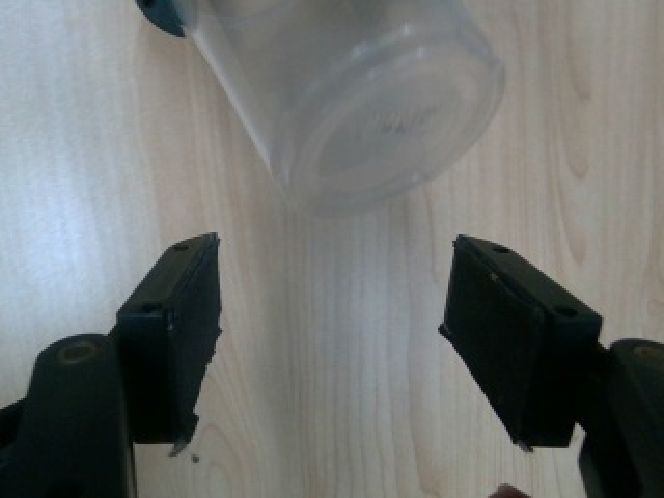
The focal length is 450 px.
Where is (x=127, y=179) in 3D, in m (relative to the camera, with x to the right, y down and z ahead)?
(-0.092, -0.031, 0.195)

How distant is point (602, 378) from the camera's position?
0.07 metres

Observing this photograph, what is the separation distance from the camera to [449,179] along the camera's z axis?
0.801 feet

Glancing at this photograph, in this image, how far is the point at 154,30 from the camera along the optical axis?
0.620 ft

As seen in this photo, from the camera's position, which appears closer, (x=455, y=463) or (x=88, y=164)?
(x=88, y=164)

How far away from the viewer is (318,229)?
22.6 cm

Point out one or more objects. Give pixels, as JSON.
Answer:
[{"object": "clear cup", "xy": [370, 94]}]

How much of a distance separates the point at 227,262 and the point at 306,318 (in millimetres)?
50

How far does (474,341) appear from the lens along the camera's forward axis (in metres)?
0.10

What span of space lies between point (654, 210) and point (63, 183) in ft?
1.08

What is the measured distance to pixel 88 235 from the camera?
19.4cm

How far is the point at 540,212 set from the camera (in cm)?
26.5

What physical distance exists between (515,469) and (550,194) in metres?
0.17

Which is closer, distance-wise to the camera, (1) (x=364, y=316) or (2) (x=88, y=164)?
(2) (x=88, y=164)

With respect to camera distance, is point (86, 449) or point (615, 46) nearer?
point (86, 449)

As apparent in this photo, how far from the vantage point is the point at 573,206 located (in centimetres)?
27.2

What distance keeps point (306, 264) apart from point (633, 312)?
216 mm

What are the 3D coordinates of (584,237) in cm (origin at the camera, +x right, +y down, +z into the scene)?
(14.6, -0.7, 27.8)
